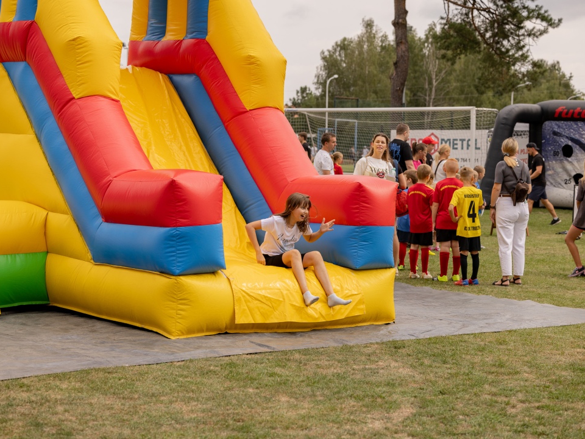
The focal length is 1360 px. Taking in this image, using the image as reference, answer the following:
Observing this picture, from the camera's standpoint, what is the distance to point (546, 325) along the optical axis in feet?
33.8

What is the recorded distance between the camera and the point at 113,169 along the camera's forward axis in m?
10.2

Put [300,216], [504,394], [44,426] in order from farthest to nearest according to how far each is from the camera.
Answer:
[300,216] > [504,394] > [44,426]

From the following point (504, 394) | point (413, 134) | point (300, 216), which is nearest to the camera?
point (504, 394)

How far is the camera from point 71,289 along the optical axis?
1062 cm

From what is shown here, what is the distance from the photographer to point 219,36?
1251 cm

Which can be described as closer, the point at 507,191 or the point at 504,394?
the point at 504,394

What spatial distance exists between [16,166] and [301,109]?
2123 cm

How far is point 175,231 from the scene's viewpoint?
915 centimetres

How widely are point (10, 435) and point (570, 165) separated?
23.9 metres

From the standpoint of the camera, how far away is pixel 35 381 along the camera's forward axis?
724cm

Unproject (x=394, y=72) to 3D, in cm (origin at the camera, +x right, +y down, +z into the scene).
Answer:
(273, -392, 3645)

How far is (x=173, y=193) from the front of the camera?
29.8 ft

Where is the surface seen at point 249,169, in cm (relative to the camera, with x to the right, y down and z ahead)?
(-39, -45, 1223)

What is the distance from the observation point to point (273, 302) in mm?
9650

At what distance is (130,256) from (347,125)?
28114 mm

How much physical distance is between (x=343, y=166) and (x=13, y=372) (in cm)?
4190

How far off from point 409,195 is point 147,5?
347cm

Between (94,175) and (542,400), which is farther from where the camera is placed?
(94,175)

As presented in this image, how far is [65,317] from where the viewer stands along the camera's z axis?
34.6 feet

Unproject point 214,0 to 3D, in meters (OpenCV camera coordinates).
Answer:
(-0.72, -2.02, 12.55)

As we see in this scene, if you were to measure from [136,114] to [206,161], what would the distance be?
31.5 inches

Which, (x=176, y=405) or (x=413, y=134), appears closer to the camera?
(x=176, y=405)
